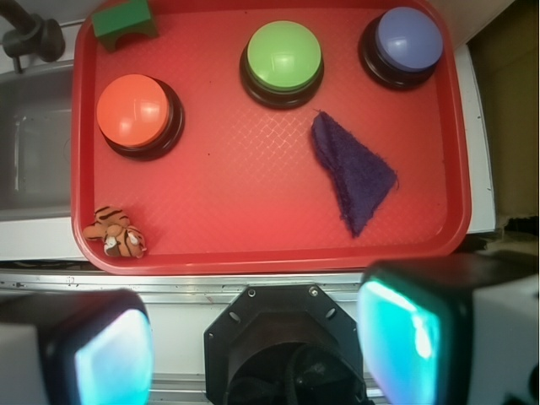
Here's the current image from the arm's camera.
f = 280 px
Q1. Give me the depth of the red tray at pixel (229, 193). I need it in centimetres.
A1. The photo places the red tray at pixel (229, 193) at a depth of 28.8 cm.

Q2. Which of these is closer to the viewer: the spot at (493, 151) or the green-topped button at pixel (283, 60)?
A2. Of the spot at (493, 151) and the green-topped button at pixel (283, 60), the camera is closer to the green-topped button at pixel (283, 60).

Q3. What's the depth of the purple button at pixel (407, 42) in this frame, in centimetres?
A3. Along the camera's viewing axis, the purple button at pixel (407, 42) is 25.9 cm out.

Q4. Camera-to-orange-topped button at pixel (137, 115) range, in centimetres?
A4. The distance from the camera to the orange-topped button at pixel (137, 115) is 25.7 cm.

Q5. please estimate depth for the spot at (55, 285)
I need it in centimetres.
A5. Seen from the camera, the spot at (55, 285) lies at a depth of 29.4 cm.

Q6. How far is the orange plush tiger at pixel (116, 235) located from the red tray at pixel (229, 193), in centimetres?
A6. distance from the orange plush tiger at pixel (116, 235) to the red tray at pixel (229, 193) is roughly 11.7 cm

